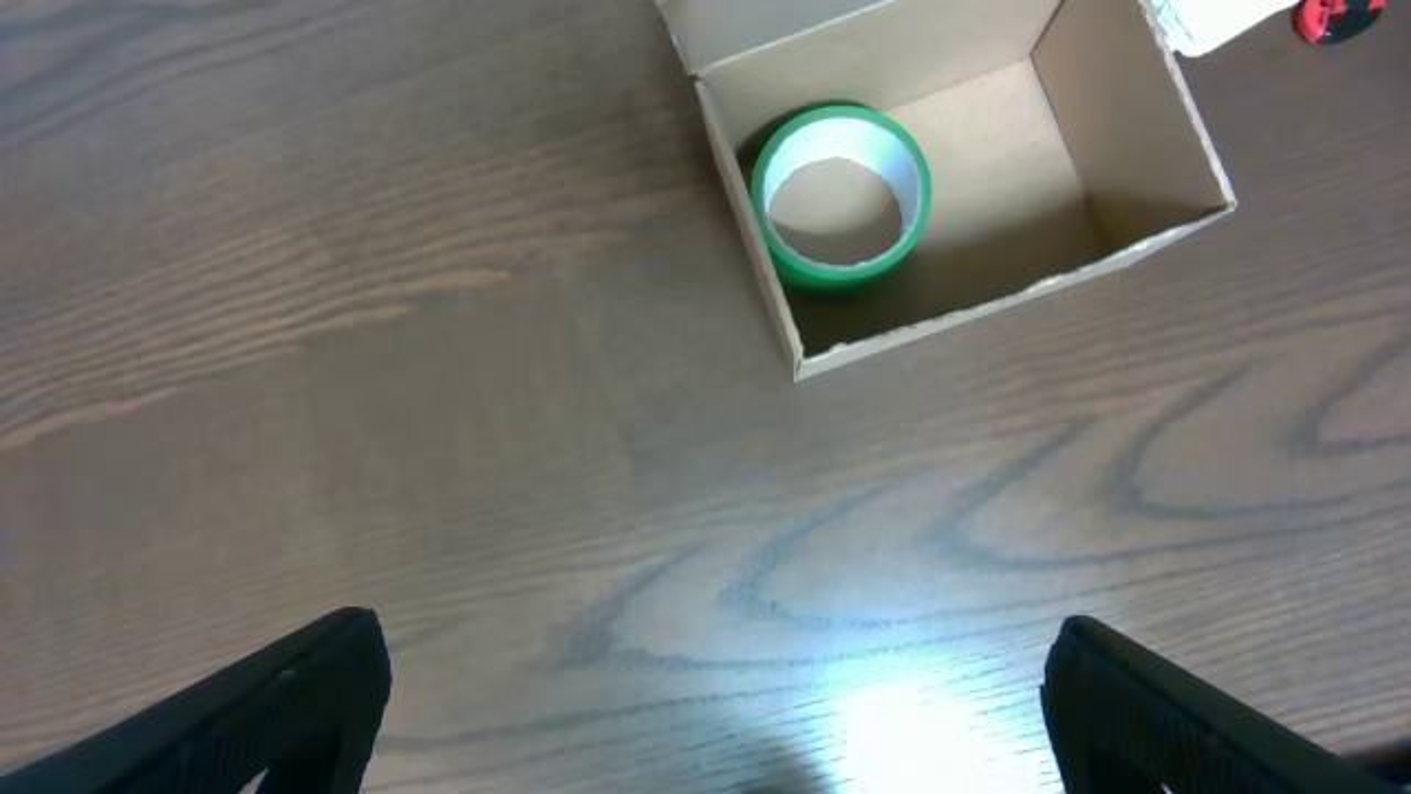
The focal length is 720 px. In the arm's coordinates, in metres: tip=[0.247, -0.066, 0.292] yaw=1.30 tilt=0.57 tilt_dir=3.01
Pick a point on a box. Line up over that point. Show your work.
Box: at (1030, 87)
Going straight down, the gripper lands at: (756, 518)
Gap right in the picture ≈ 0.155 m
Gap up in the picture ≈ 0.241 m
Picture right, in the arm's axes = (cos(yaw), sin(yaw)) = (cos(1.30), sin(1.30)) = (0.267, 0.964)
Picture up, in the arm's axes = (-sin(yaw), cos(yaw)) = (-0.964, 0.267)
Move = gap right * picture right + gap up * picture up = 0.155 * (0.267, 0.964) + 0.241 * (-0.964, 0.267) = (-0.191, 0.214) m
New position = tip + move = (0.247, -0.066) + (-0.191, 0.214) = (0.056, 0.148) m
Distance to move = sqrt((-0.191)^2 + 0.214^2) = 0.287 m
Already lined up (within 0.02 m)? 0.287 >= 0.02, so no
